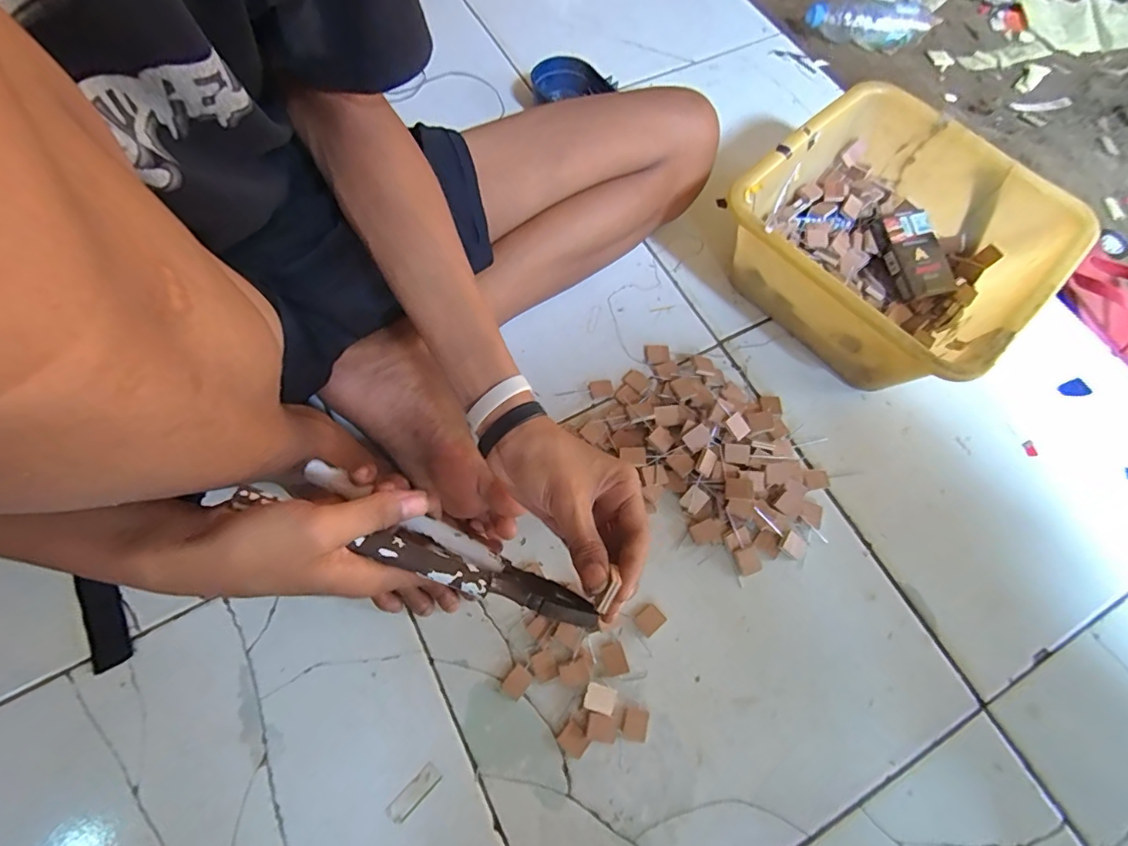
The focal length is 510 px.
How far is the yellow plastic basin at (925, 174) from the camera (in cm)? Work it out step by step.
Edges: (776, 145), (1012, 341)
True span ≈ 32.4 cm
Apparent span = √((1012 - 776)² + (341 - 145)²) = 307 px
Distance = focal length × true span / apparent span = 510 × 32.4 / 307 = 53.8 cm
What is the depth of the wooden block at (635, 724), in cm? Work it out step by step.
Edges: (637, 706), (631, 741)
True span ≈ 3.0 cm
Apparent span = √((637 - 631)² + (741 - 706)²) = 36 px
Distance = focal length × true span / apparent span = 510 × 3.0 / 36 = 42.5 cm
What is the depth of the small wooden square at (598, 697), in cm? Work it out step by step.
Edges: (584, 694), (616, 704)
True span ≈ 2.8 cm
Apparent span = √((616 - 584)² + (704 - 694)²) = 34 px
Distance = focal length × true span / apparent span = 510 × 2.8 / 34 = 42.0 cm
